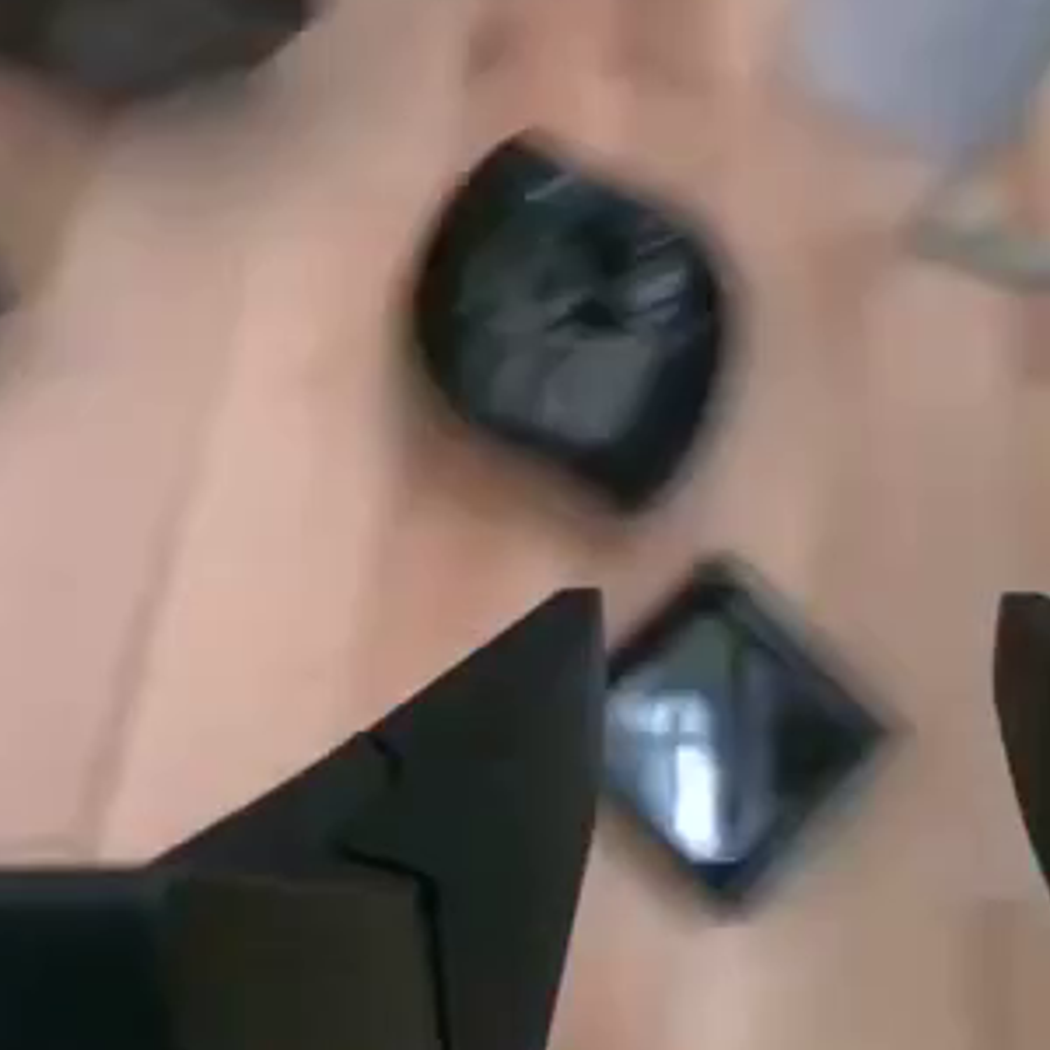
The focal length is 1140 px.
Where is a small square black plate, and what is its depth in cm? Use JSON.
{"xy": [743, 736], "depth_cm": 27.2}
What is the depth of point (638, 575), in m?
0.29
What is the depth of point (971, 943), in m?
0.27
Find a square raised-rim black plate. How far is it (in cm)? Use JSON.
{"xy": [719, 607], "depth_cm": 28.6}
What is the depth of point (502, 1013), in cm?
7.3
